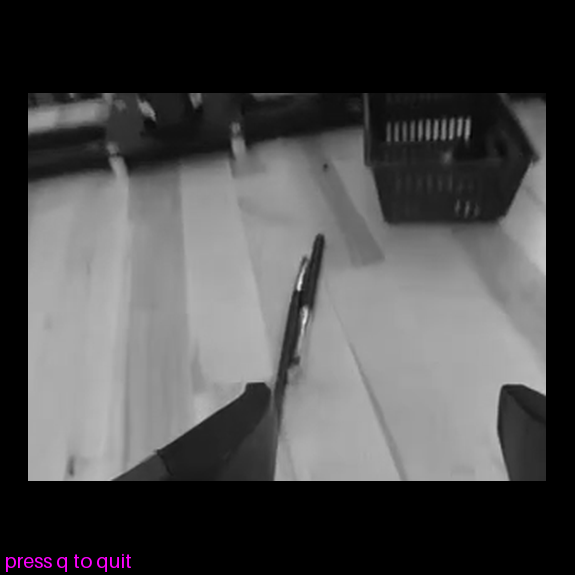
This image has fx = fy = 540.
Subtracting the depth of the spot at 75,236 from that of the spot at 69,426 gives -15 cm.
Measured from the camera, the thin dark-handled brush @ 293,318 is 32 cm away.
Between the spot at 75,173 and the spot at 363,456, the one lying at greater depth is the spot at 75,173.
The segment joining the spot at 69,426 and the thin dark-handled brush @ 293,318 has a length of 13 cm.
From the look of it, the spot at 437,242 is 37 cm from the camera.
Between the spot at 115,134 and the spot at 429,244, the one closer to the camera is the spot at 429,244.
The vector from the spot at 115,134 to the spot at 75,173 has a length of 5 cm.
